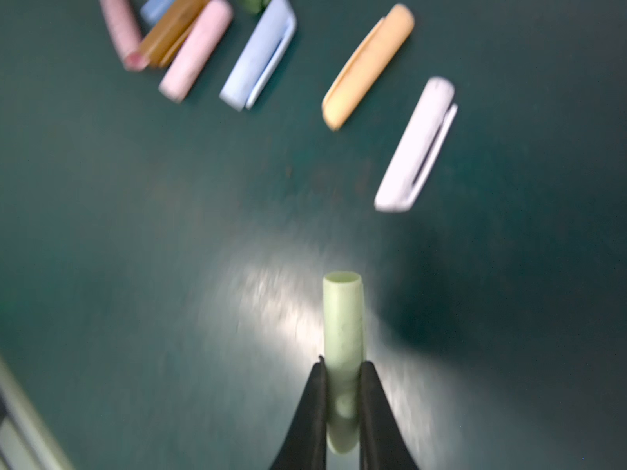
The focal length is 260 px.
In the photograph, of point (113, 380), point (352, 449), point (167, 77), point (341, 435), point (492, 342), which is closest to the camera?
point (352, 449)

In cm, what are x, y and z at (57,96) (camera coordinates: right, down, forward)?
(-19.1, -9.9, 22.3)

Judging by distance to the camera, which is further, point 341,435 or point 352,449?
point 341,435

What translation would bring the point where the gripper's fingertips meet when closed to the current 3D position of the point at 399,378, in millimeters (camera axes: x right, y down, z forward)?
(32, 18, 31)

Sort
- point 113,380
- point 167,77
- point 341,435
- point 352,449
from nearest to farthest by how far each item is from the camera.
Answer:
point 352,449 < point 341,435 < point 167,77 < point 113,380

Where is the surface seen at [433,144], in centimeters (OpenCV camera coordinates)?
(5.7, -4.0, 11.8)

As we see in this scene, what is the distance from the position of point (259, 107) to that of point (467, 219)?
12.6 centimetres

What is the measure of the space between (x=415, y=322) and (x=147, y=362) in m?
0.173

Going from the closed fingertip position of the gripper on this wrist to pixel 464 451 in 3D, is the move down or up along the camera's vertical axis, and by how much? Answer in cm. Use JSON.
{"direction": "down", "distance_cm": 4.4}

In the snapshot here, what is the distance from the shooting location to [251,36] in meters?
0.158

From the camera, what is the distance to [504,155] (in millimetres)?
108

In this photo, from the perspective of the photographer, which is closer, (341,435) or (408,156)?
(341,435)

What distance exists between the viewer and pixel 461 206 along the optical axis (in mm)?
115

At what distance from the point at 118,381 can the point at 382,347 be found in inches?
7.16

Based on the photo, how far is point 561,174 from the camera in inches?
3.94

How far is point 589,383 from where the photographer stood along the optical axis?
0.320ft

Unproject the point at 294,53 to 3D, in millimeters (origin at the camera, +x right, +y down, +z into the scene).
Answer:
(-9, -96, 147)

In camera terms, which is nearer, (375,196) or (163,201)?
(375,196)

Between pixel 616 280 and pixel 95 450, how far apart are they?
317 millimetres

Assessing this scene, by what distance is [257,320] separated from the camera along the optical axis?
0.156 m

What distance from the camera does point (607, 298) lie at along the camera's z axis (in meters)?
0.095

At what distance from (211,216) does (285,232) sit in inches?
2.01

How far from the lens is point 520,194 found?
4.17 inches

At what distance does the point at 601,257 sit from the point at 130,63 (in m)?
0.275

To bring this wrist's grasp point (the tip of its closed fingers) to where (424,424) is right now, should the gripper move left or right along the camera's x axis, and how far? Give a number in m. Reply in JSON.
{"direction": "right", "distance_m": 0.042}

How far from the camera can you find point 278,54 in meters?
0.145

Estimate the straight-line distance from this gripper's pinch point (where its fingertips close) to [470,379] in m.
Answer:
0.066
